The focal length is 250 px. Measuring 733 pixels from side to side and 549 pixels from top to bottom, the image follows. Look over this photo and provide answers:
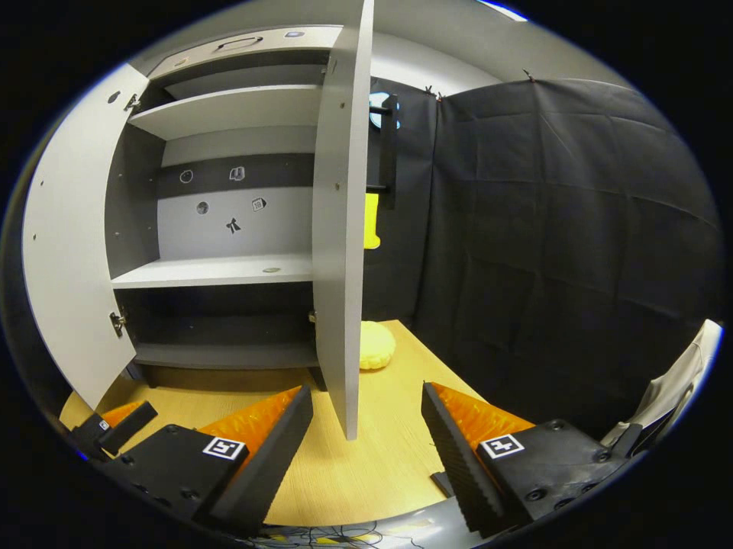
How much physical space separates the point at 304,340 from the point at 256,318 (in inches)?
7.18

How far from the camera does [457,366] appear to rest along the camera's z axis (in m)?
1.03

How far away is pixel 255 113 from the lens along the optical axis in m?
0.43

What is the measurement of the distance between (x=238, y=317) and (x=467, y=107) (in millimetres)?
1440

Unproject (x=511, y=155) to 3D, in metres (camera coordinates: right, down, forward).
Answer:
(0.571, -0.538, 0.729)

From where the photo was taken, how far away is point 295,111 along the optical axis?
45.5 cm

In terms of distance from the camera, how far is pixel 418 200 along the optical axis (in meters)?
1.10

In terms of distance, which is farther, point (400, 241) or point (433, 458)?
point (400, 241)

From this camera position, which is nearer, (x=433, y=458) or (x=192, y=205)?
(x=433, y=458)

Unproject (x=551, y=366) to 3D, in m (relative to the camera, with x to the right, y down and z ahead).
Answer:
(0.683, 0.376, 0.642)

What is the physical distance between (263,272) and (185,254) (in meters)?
0.34

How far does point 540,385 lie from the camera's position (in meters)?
0.67

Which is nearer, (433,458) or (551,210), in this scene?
(433,458)

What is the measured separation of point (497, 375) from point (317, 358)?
0.78m

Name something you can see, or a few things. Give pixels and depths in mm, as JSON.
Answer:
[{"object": "table", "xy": [362, 465], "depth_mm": 324}]

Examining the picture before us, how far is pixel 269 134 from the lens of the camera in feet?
1.77

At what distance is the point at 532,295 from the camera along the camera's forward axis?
730 mm

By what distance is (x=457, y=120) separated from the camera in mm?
930
